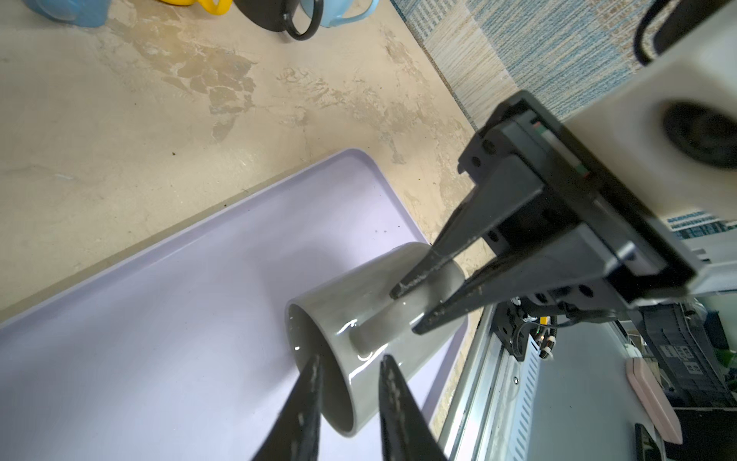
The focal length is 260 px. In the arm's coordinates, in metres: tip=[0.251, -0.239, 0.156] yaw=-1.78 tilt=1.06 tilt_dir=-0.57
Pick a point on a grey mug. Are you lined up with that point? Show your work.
Grey mug: pixel (346, 322)
Where the gripper would land if lowered straight down: (262, 370)
Gap right in the image ≈ 0.019 m
Gap up in the image ≈ 0.021 m
Image right, in the arm's axes = (cos(yaw), sin(yaw)) = (cos(-1.78), sin(-1.78)) = (-0.208, -0.978)
Image up, in the arm's axes = (-sin(yaw), cos(yaw)) = (0.978, -0.208)
Move = gap right * image right + gap up * image up = 0.019 * (-0.208, -0.978) + 0.021 * (0.978, -0.208) = (0.017, -0.023) m
New position = tip + move = (0.251, -0.239) + (0.017, -0.023) = (0.268, -0.262) m
Length of the move = sqrt(0.017^2 + (-0.023)^2) = 0.029 m
Lined up (within 0.02 m)? 0.029 >= 0.02, so no
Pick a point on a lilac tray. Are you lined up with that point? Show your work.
Lilac tray: pixel (147, 367)
Where the gripper would land if lowered straight down: (262, 370)
Gap right in the image ≈ -0.072 m
Gap up in the image ≈ 0.002 m
Image right, in the arm's axes = (cos(yaw), sin(yaw)) = (cos(-1.78), sin(-1.78)) = (-0.208, -0.978)
Image up, in the arm's axes = (-sin(yaw), cos(yaw)) = (0.978, -0.208)
Move = gap right * image right + gap up * image up = -0.072 * (-0.208, -0.978) + 0.002 * (0.978, -0.208) = (0.017, 0.070) m
New position = tip + move = (0.251, -0.239) + (0.017, 0.070) = (0.268, -0.169) m
Length of the move = sqrt(0.017^2 + 0.070^2) = 0.072 m
Lined up (within 0.02 m)? 0.072 >= 0.02, so no
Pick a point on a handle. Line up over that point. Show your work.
Handle: pixel (293, 31)
Where the gripper would land if lowered straight down: (262, 370)
Gap right in the image ≈ -0.025 m (measured parallel to the ground, though from here the point appears right of the landing spot)
Gap up in the image ≈ 0.359 m
Image right, in the arm's axes = (cos(yaw), sin(yaw)) = (cos(-1.78), sin(-1.78)) = (-0.208, -0.978)
Image up, in the arm's axes = (-sin(yaw), cos(yaw)) = (0.978, -0.208)
Move = gap right * image right + gap up * image up = -0.025 * (-0.208, -0.978) + 0.359 * (0.978, -0.208) = (0.356, -0.050) m
New position = tip + move = (0.251, -0.239) + (0.356, -0.050) = (0.607, -0.289) m
Length of the move = sqrt(0.356^2 + (-0.050)^2) = 0.359 m
Lined up to begin with (within 0.02 m)? 0.359 >= 0.02, so no
